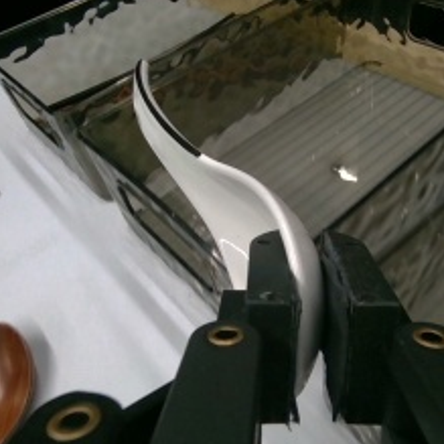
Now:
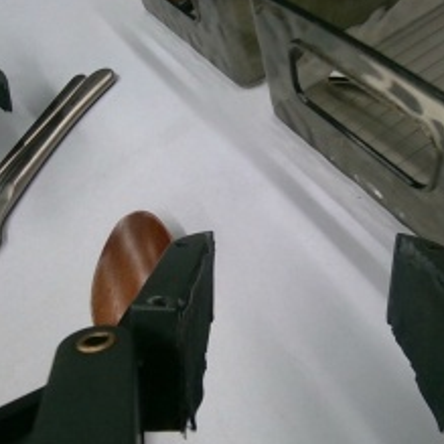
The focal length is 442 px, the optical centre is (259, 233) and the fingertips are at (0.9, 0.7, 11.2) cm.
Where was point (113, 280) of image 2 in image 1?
out of view
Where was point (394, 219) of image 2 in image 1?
[212, 311]
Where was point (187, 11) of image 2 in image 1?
[54, 140]
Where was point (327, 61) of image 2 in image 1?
[139, 200]
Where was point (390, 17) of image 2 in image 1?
[224, 138]
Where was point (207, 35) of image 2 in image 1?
[71, 161]
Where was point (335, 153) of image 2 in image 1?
[168, 260]
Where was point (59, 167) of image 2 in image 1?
out of view
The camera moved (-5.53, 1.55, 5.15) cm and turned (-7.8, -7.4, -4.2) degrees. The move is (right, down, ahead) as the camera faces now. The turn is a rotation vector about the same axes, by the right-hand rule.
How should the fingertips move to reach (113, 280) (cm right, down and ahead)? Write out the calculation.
Match in image 1: out of view, so can't triangulate
Depth ≈ 18.5 cm
Right of the camera = (x − centre x) × depth / focal length = (113 − 259) × 18.5 / 442 = -6.1 cm
Down from the camera = (y − centre y) × depth / focal length = (280 − 233) × 18.5 / 442 = 2.0 cm
From the fingertips = (right, down, depth) − fingertips = (-6.1, 2.0, 18.5) − (0.9, 0.7, 11.2) = (-7.0, 1.3, 7.3) cm
Would closing now pinch that exact spot? no
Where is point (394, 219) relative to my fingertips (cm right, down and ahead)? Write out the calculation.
Match in image 1: (212, 311)
Lens distortion: small
With the camera's turn undone = (212, 311) rotated by (7.8, 7.4, 4.2) degrees = (266, 248)
Shift in x = 266 − 394 = -128 px
Pixels from centre = 266 − 259 = 7 px
Depth = (focal length × move right − pixels from centre × move ahead) / shift = (442 × (-5.53) − 7 × 5.15) / (-128) = (-2444.26 − 36.05) / (-128) = -2480.31 / (-128) = 19.4 cm
Right of the camera = (x − centre x) × depth / focal length = (394 − 259) × 19.4 / 442 = 5.9 cm
Down from the camera = (y − centre y) × depth / focal length = (219 − 233) × 19.4 / 442 = -0.6 cm
From the fingertips = (right, down, depth) − fingertips = (5.9, -0.6, 19.4) − (0.9, 0.7, 11.2) = (5.0, -1.3, 8.2) cm
Would closing now pinch that exact spot? no
